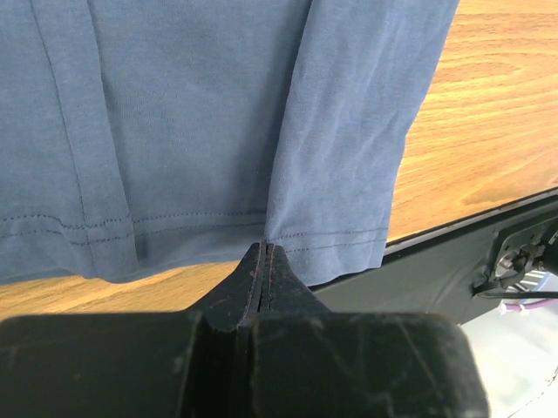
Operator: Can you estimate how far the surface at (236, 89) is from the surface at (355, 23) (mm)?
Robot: approx. 58 mm
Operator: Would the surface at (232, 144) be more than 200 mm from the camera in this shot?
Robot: no
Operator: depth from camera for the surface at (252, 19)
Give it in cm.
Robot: approx. 13 cm
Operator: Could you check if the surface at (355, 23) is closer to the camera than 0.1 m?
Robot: no
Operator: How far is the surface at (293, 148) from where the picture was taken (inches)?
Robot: approx. 6 in
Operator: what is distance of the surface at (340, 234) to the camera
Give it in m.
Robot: approx. 0.19 m
